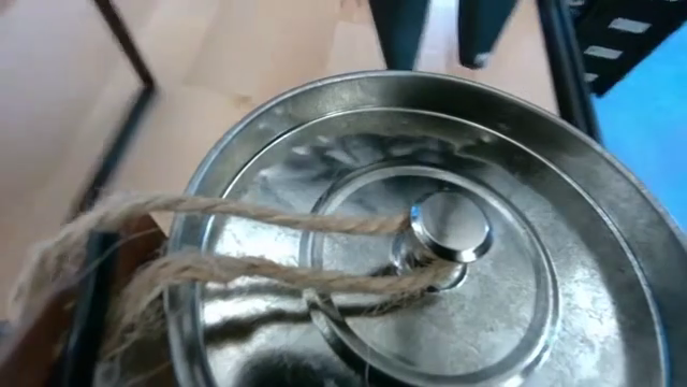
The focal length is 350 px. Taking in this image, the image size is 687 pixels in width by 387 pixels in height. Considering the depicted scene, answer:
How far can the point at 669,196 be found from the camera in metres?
1.327

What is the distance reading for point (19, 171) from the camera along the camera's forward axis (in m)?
0.199

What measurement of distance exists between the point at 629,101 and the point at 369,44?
1799 mm

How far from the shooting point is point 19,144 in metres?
0.206

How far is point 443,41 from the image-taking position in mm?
301

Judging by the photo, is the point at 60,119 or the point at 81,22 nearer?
the point at 60,119

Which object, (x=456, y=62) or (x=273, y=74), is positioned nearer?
(x=273, y=74)

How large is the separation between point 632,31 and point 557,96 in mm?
295

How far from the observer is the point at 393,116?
16.7 centimetres

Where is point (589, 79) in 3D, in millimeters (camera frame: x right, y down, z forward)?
(371, -180, 525)

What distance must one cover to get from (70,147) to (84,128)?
0.051 ft

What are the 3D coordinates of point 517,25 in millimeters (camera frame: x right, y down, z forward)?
(163, -164, 328)

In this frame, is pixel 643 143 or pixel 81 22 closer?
pixel 81 22

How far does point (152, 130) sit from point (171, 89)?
36 mm

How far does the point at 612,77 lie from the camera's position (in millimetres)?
517

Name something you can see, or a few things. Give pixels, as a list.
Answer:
- small central knob (451,228)

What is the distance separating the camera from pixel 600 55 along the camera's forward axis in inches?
19.39

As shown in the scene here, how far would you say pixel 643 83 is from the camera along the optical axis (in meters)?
1.615
